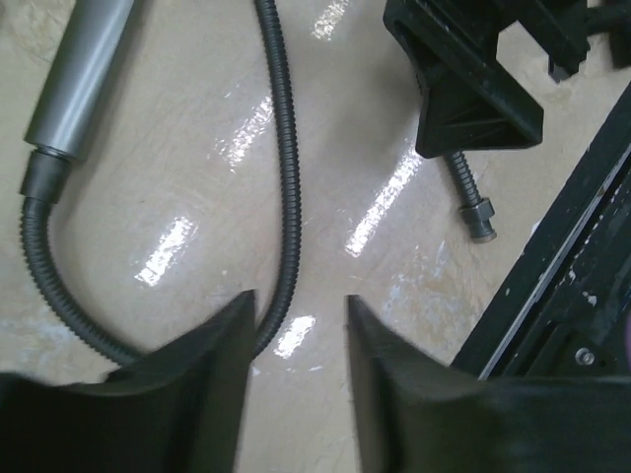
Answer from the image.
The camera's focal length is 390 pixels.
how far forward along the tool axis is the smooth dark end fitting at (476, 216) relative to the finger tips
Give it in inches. 4.6 inches
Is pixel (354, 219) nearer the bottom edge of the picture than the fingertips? no
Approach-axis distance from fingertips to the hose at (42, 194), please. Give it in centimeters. 8.3 centimeters
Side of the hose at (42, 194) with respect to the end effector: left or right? left
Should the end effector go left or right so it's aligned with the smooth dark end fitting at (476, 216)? right
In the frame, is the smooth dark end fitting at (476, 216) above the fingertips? yes
